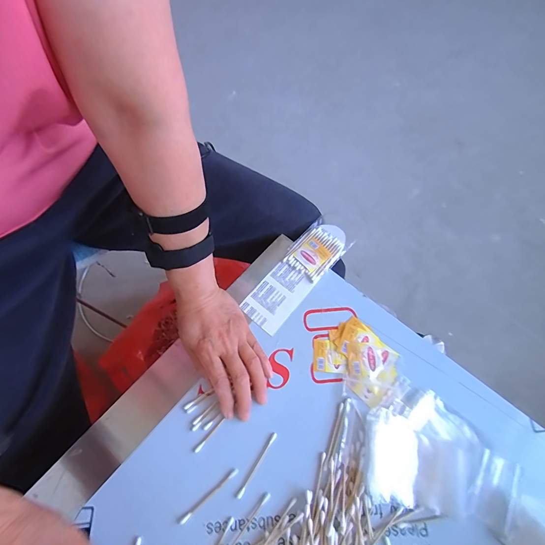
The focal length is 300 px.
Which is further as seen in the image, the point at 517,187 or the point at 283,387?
the point at 517,187

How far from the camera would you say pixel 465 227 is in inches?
39.76

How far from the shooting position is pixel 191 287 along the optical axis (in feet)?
1.14

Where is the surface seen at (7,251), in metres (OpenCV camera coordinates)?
(-0.307, -0.024, 0.350)

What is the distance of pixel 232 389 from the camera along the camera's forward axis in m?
0.34

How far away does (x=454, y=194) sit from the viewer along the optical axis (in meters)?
1.10

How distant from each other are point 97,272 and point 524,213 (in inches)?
55.47

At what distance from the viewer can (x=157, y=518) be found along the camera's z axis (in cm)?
31.2

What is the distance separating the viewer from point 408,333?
0.39 m

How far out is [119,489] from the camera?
1.061 feet

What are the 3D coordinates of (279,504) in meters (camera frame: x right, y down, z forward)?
(0.007, 0.244, 0.317)

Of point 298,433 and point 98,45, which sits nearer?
point 98,45

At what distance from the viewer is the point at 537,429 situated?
0.35 m

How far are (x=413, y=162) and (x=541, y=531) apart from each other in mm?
1083

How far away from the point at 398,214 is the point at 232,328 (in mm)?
859

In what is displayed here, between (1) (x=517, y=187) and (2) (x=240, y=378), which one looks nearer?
(2) (x=240, y=378)

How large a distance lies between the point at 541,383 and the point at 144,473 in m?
1.00

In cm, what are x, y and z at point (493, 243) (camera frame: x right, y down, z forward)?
(72.0, -9.5, 98.4)

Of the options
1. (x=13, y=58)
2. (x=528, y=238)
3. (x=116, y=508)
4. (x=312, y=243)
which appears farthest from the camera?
(x=528, y=238)

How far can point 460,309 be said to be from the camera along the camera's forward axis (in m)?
0.90

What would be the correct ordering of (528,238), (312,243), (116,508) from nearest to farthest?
(116,508) < (312,243) < (528,238)

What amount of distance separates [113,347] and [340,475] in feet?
1.59

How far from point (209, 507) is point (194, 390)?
0.12m
